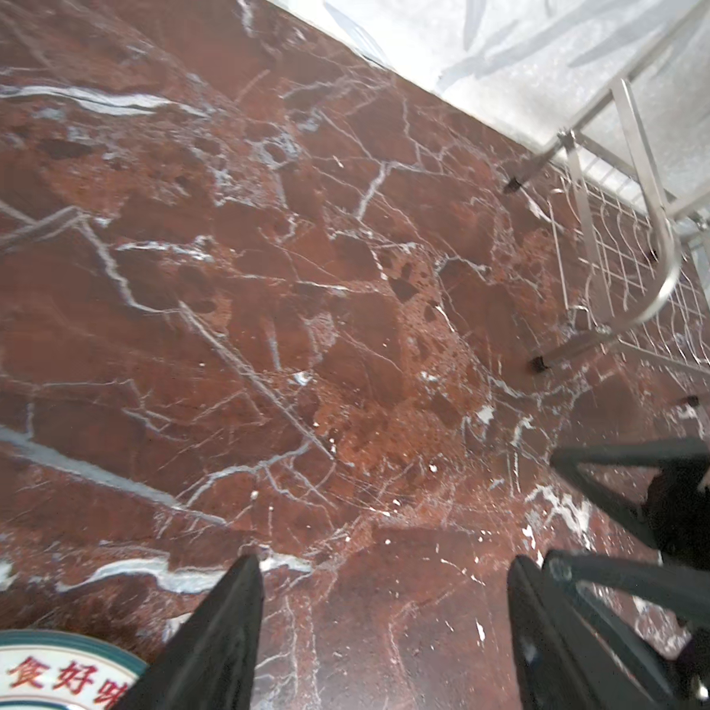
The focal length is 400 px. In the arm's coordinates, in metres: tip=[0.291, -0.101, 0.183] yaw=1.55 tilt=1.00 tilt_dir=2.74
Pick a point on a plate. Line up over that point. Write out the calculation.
Plate: at (3, 669)
Spot straight below the gripper: (238, 560)
Gap right in the image ≈ -0.090 m
Gap up in the image ≈ -0.037 m
Image right, in the arm's axes = (cos(yaw), sin(yaw)) = (cos(1.55), sin(1.55)) = (0.021, 1.000)
Image up, in the arm's axes = (-sin(yaw), cos(yaw)) = (-1.000, 0.021)
Move = gap right × image right + gap up × image up = -0.090 × (0.021, 1.000) + (-0.037) × (-1.000, 0.021) = (0.035, -0.091) m
New position = tip + move = (0.291, -0.101) + (0.035, -0.091) = (0.326, -0.192) m
Length of the move = √(0.035² + (-0.091)²) = 0.097 m
Lined up before the move (within 0.02 m)? 0.097 ≥ 0.02, so no
